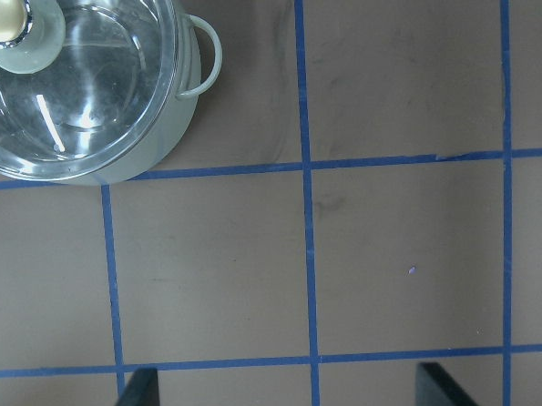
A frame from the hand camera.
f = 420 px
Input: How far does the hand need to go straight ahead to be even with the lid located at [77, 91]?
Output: 28.0 cm from the fingertips.
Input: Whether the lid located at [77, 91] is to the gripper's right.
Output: no
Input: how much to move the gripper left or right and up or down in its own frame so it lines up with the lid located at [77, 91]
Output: It's 18.9 cm left and 16.1 cm up.
